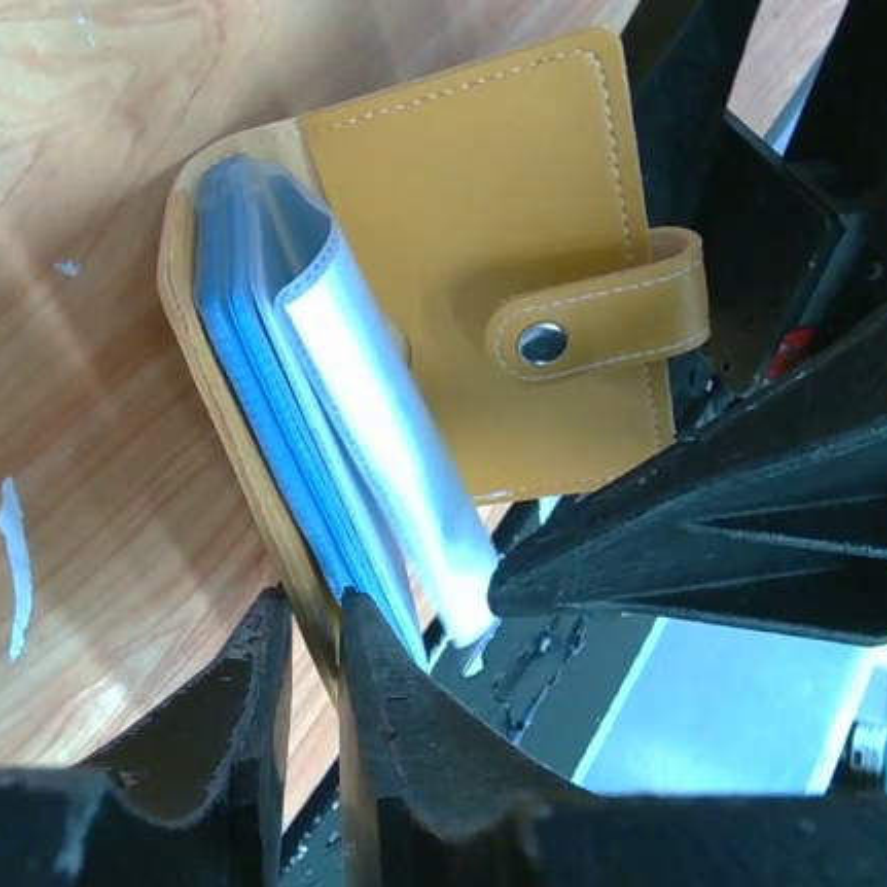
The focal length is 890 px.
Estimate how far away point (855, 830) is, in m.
0.03
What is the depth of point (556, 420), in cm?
18.6
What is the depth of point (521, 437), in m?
0.19
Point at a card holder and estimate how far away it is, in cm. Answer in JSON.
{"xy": [474, 175], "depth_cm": 16.6}
